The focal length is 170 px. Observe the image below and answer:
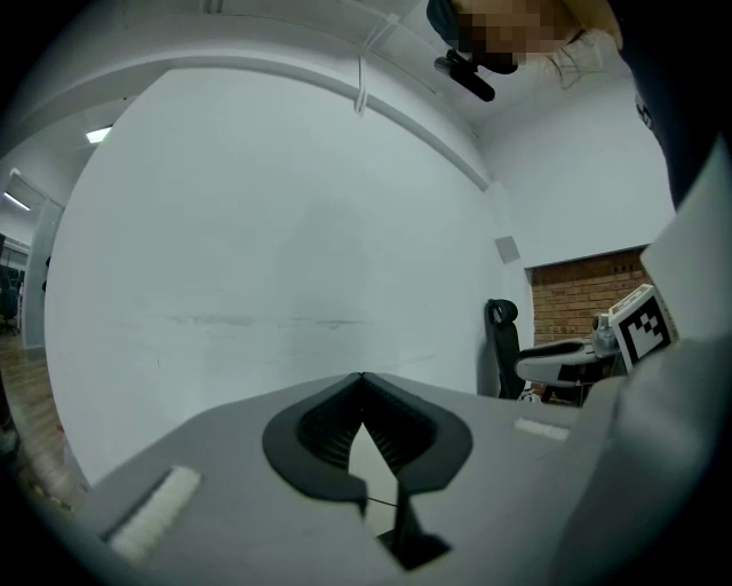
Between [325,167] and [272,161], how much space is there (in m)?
0.168

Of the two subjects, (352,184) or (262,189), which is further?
(352,184)

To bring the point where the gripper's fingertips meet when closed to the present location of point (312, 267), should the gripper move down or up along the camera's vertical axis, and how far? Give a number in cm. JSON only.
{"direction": "up", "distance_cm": 11.6}

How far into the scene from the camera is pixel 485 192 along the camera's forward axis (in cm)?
125.6

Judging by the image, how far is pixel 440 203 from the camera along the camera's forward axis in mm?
801

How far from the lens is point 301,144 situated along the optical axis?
45.6cm

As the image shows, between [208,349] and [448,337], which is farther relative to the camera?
[448,337]

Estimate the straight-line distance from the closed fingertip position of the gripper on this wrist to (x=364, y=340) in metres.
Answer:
0.398

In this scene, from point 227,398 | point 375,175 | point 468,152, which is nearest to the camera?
point 227,398

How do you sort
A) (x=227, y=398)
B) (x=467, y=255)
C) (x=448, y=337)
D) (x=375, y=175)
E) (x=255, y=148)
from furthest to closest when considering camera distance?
1. (x=467, y=255)
2. (x=448, y=337)
3. (x=375, y=175)
4. (x=255, y=148)
5. (x=227, y=398)

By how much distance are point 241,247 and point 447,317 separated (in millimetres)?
779

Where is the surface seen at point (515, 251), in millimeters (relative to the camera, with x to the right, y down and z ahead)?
(1197, -311, 1088)

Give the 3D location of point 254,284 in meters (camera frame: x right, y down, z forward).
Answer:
(-0.259, -0.015, 0.372)

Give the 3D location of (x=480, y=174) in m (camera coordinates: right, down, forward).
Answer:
(0.999, -0.989, 1.138)

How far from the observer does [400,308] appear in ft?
1.895

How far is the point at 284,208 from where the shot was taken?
0.420 meters

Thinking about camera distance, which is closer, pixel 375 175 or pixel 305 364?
pixel 305 364

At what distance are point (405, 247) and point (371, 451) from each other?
2.083 ft

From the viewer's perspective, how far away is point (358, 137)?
1.901 ft

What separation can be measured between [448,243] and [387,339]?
1.881 feet

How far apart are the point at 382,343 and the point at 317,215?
433 mm

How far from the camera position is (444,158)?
935 millimetres

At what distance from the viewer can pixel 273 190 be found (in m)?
0.408

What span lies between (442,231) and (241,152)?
0.844 meters

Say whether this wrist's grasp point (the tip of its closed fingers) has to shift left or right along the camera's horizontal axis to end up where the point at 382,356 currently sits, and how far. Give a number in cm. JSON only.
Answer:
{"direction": "right", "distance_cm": 5.2}

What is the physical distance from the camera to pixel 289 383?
381mm

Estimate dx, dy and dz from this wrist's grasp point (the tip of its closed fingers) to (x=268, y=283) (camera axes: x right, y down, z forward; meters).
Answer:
(-0.239, -0.071, 0.278)
